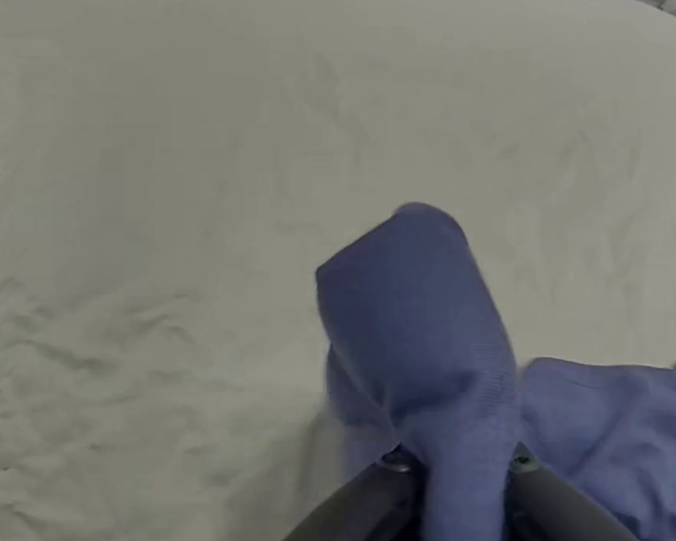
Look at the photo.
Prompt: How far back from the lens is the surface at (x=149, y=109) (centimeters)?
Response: 37.9

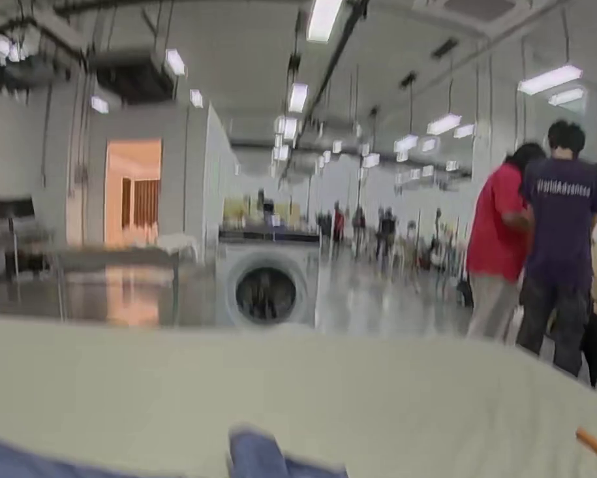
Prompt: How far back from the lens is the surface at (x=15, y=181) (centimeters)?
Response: 524.7

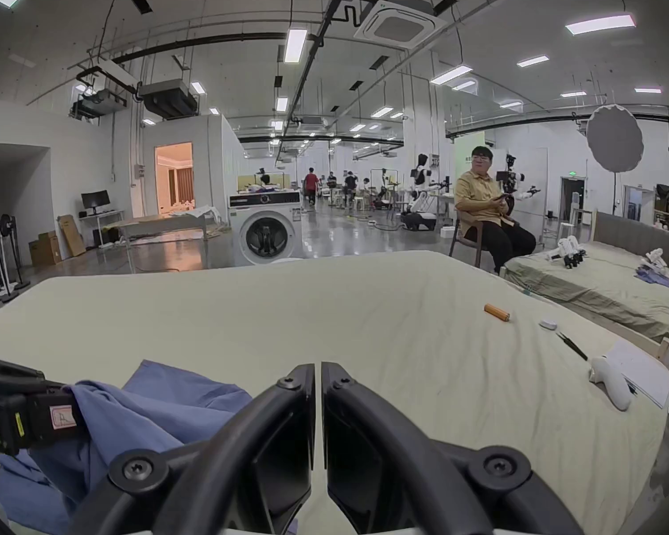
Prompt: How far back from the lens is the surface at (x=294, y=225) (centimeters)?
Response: 206.0

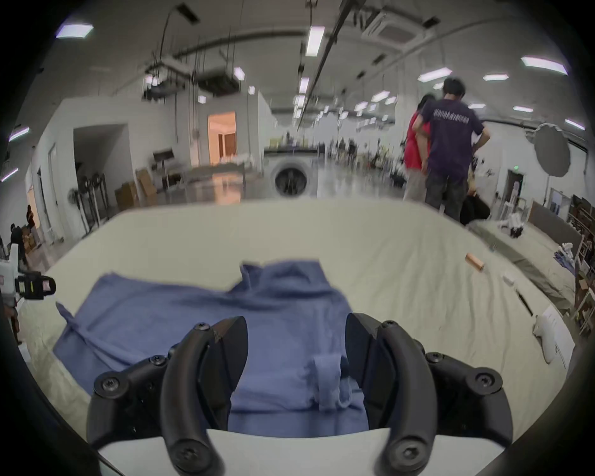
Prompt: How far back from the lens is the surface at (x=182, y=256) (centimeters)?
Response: 44.3

